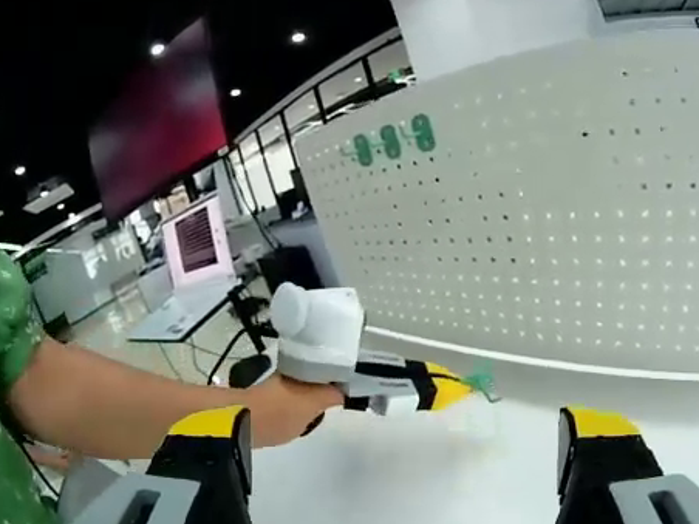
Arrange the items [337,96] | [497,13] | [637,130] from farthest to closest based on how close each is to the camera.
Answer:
[337,96] > [497,13] > [637,130]

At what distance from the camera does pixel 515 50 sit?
6.352 feet

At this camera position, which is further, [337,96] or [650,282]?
[337,96]

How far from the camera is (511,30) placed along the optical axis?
1.885m

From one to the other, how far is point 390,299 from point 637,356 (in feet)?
1.243

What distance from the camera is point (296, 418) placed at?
24.6 cm

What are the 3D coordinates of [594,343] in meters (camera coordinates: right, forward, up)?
(0.279, 0.292, -0.098)

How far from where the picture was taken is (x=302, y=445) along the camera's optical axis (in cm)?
38.2

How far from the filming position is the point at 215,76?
0.585 m

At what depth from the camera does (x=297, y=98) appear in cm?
469.4

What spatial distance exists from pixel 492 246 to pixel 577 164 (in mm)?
140

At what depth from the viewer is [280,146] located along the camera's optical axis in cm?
525.6

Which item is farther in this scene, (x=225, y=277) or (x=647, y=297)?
(x=225, y=277)

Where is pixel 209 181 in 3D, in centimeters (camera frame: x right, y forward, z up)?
(-139.4, 294.1, 76.9)

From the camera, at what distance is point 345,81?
13.093 ft

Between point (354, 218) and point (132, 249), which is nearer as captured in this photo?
point (354, 218)

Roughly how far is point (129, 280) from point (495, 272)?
579.4cm

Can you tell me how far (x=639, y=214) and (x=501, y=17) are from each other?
270.7 cm

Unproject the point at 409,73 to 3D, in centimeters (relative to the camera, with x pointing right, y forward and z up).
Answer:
(61.6, 331.8, 220.6)

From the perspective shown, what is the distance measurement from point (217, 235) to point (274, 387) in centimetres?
66.5

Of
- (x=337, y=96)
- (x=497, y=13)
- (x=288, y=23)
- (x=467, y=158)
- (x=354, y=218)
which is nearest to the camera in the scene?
(x=467, y=158)

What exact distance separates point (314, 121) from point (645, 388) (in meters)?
5.070

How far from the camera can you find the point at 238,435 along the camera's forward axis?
91mm
